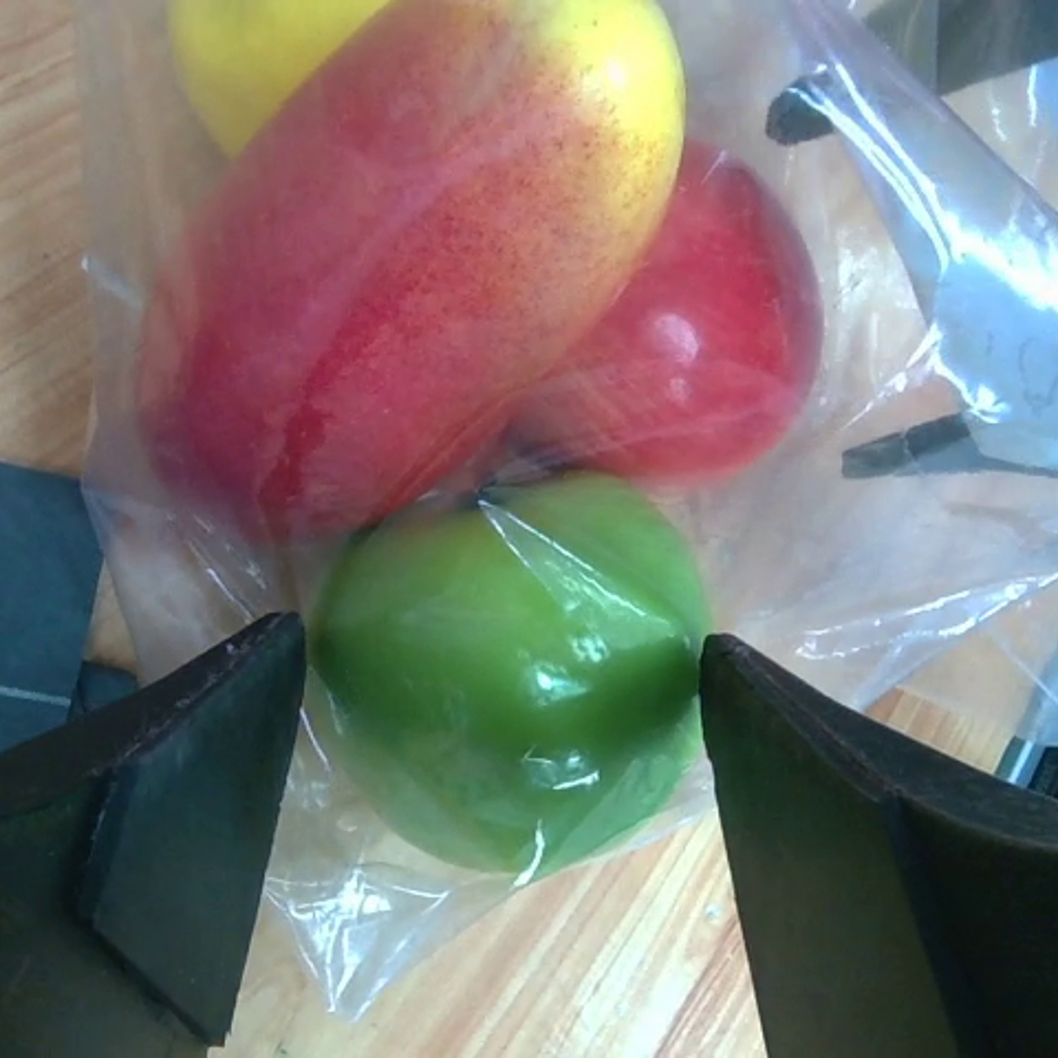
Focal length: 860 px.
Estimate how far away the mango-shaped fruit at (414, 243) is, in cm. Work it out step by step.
Actual span ≈ 5.5 cm
Opposite edges: (274, 115), (549, 366)
Span in pixels = √((549 - 274)² + (366 - 115)²) = 372 px
Depth = focal length × actual span / span in pixels = 860 × 5.5 / 372 = 12.7 cm
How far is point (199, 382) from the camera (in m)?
0.129
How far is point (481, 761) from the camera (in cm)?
13.6
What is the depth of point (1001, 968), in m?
0.060
